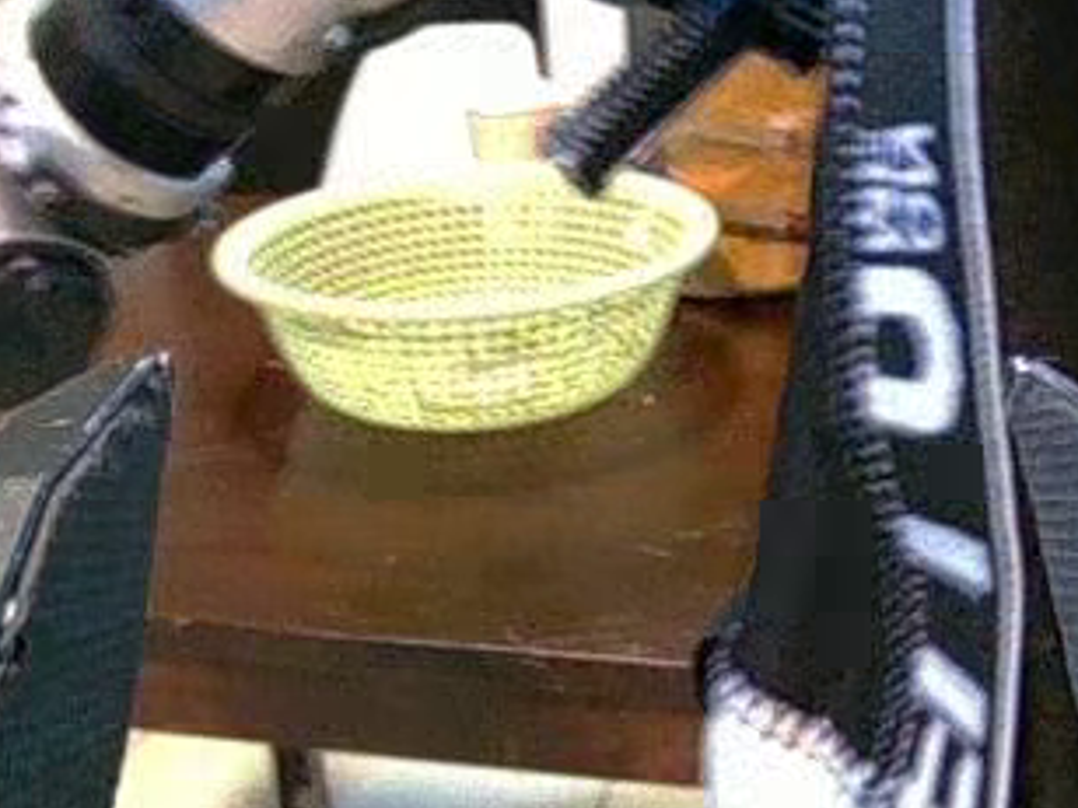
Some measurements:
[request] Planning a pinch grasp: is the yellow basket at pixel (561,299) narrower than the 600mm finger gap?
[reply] Yes
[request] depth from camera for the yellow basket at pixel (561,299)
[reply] 772mm
